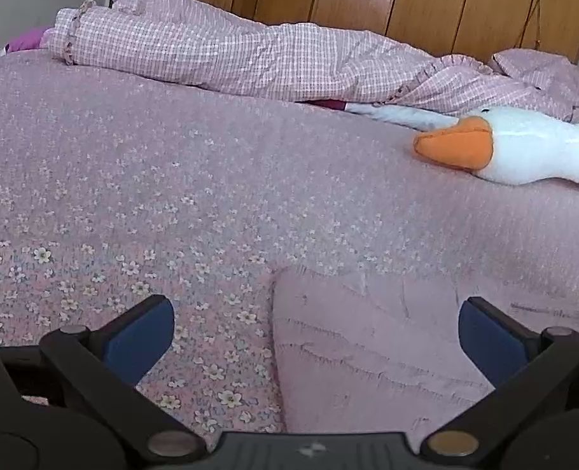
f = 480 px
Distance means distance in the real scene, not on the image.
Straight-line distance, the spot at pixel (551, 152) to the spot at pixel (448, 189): 0.25 meters.
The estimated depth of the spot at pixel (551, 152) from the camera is 0.70 meters.
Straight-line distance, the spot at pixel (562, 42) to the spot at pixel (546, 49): 0.12 meters.
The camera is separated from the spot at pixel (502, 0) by 2.36 meters.
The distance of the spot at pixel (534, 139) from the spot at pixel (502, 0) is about 2.24 meters.
